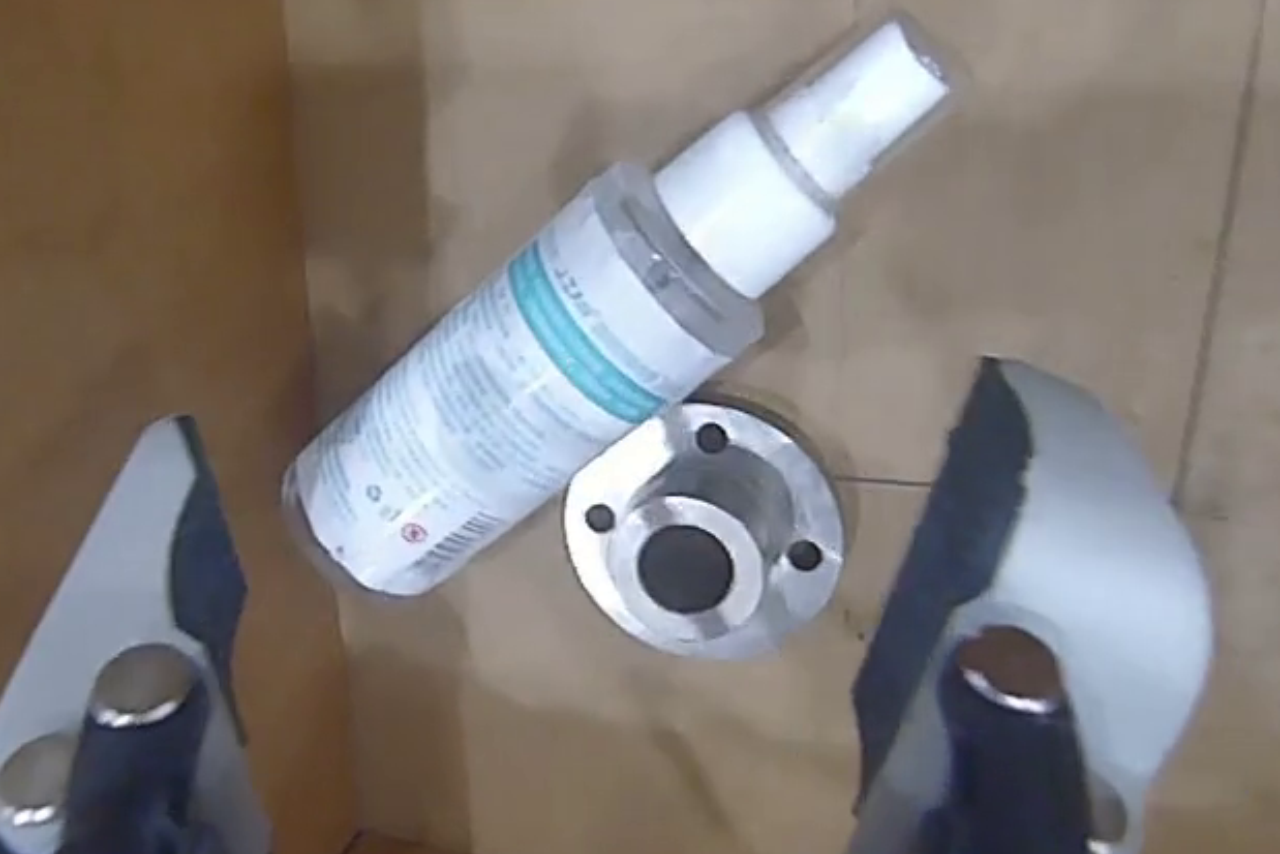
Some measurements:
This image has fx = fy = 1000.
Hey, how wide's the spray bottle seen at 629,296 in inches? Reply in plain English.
It measures about 1.5 inches.
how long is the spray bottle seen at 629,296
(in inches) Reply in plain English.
My estimate is 5.6 inches.
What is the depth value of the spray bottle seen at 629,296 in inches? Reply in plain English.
Estimated at 6.6 inches.
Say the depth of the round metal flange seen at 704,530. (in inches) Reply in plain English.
About 7.2 inches from the camera.
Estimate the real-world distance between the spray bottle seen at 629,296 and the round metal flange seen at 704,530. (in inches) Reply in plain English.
approx 1.8 inches
